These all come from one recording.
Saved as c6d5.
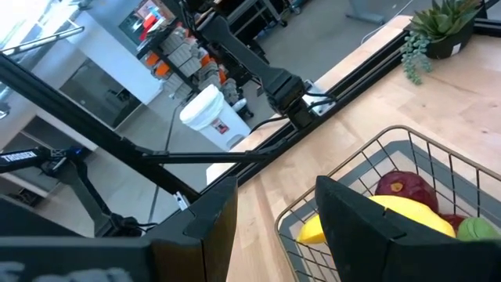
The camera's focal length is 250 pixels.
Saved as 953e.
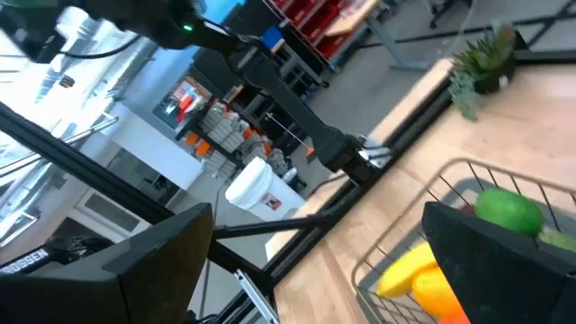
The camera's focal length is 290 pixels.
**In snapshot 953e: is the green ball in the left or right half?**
Right.

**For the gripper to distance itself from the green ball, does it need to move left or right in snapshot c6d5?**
Left.

